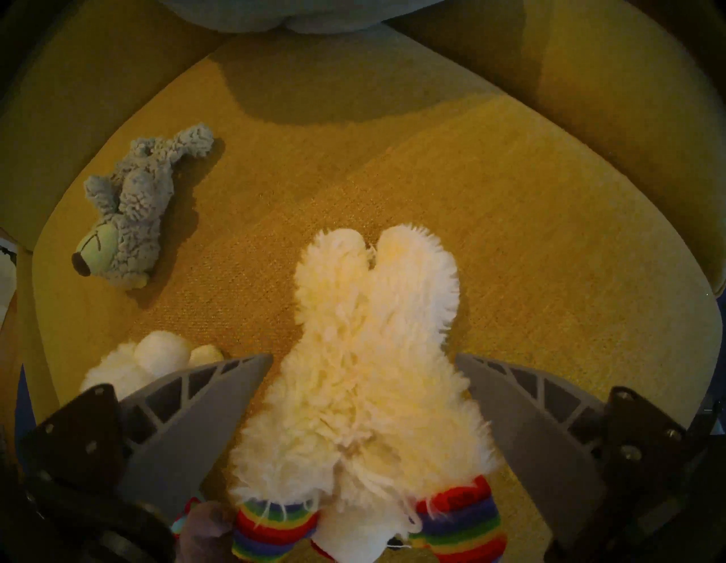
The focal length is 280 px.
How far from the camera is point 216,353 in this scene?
0.162 m

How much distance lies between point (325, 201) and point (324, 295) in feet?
0.291

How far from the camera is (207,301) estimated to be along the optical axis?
0.184 m

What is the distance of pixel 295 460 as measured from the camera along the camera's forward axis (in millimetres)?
87

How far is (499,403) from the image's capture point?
0.267 ft

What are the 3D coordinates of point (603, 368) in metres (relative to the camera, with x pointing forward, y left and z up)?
(0.141, -0.143, -0.052)

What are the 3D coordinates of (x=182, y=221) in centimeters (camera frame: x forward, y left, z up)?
(20.7, 14.4, 4.8)

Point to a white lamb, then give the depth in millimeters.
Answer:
[156,355], 119 millimeters

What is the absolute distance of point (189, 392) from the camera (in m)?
0.073

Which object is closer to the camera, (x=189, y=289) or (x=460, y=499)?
(x=460, y=499)

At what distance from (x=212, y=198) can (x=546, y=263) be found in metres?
0.245

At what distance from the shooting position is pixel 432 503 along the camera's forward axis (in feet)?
0.246

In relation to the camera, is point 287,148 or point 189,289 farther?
point 287,148

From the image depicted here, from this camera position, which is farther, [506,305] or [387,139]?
[387,139]

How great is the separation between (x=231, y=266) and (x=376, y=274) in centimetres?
11.4

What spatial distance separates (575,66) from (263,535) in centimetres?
42.2

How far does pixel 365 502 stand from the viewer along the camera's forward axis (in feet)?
0.295

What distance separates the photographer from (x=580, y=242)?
166mm
